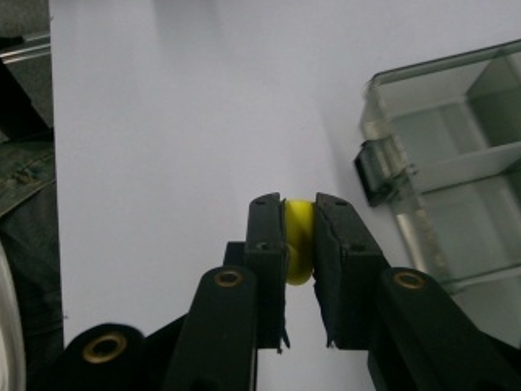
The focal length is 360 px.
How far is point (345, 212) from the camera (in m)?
0.087
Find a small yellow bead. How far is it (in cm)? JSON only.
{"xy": [298, 241], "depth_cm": 9.0}
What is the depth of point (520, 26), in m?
0.215
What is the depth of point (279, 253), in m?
0.071
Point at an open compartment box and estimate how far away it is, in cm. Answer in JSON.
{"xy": [487, 155], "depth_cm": 15.0}
